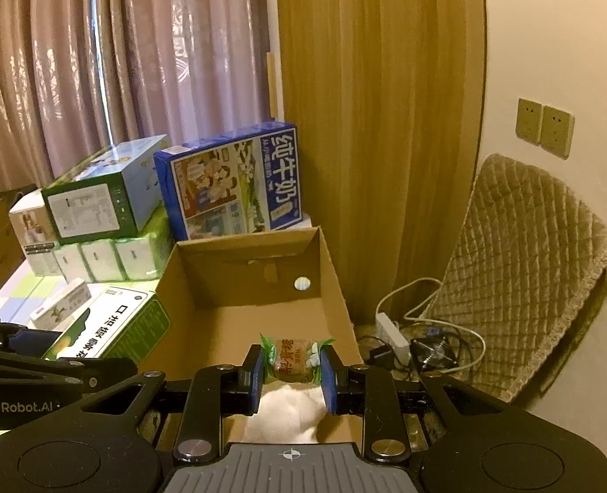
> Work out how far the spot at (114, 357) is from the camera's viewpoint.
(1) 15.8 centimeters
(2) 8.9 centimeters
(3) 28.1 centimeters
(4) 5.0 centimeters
1
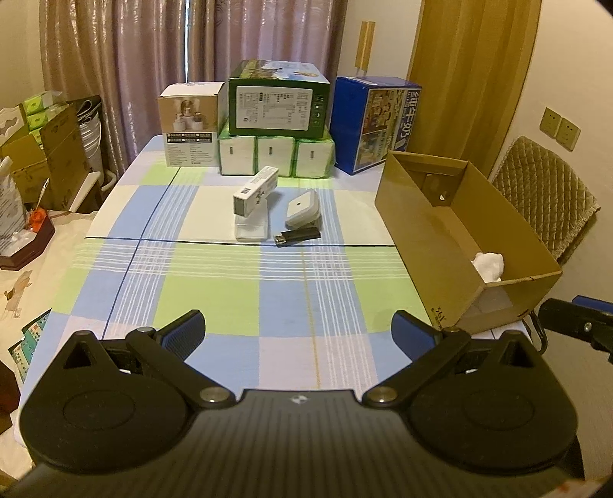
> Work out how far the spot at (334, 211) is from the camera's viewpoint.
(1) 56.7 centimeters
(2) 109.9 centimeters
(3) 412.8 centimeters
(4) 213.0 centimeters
1
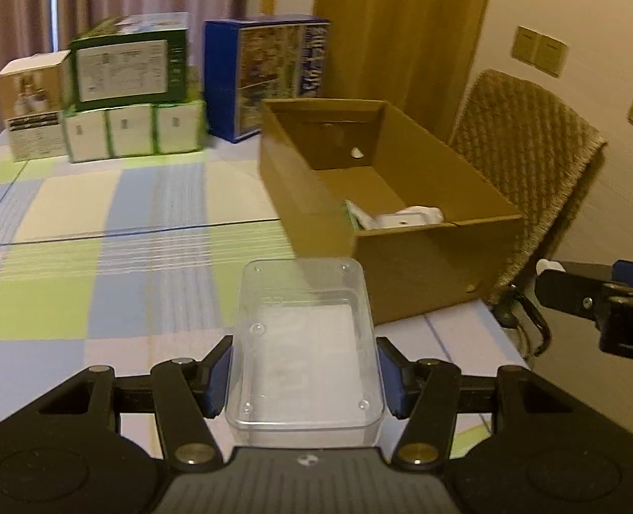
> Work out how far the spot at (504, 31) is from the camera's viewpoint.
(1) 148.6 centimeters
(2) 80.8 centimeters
2
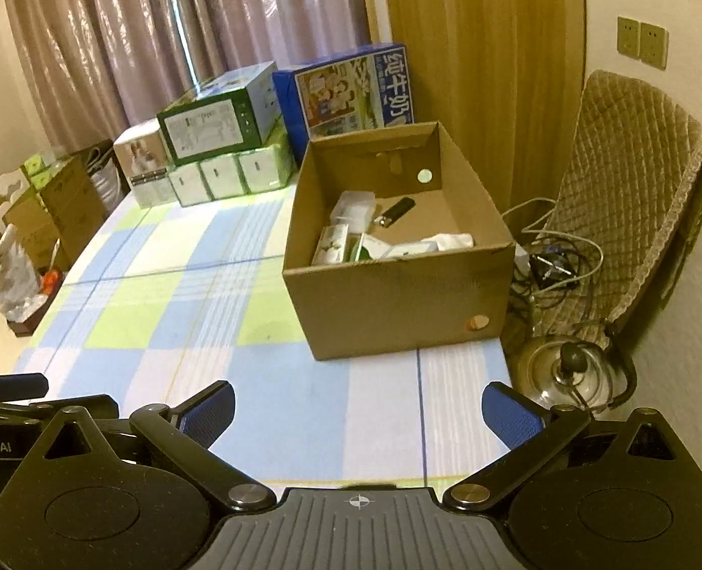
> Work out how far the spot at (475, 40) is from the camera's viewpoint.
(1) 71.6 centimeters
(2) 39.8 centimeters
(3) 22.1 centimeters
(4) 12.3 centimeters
1
